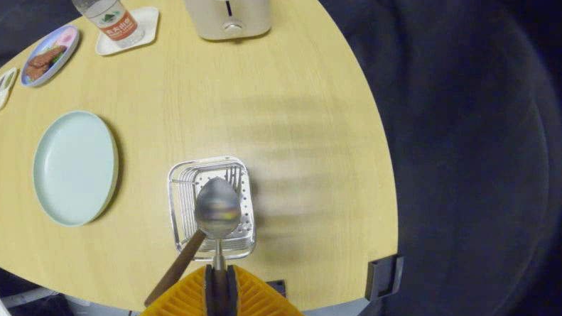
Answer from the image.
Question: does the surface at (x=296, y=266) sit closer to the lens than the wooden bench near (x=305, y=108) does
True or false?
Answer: true

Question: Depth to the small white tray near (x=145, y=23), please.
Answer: roughly 32.4 centimetres

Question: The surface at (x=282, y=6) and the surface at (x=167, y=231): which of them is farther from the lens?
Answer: the surface at (x=282, y=6)

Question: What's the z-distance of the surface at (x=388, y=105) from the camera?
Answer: roughly 38.8 centimetres

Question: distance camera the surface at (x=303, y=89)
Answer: roughly 34.2 centimetres

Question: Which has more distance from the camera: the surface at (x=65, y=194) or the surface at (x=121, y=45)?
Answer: the surface at (x=121, y=45)

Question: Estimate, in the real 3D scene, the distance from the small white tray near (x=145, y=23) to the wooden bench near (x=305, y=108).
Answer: roughly 37.5 centimetres

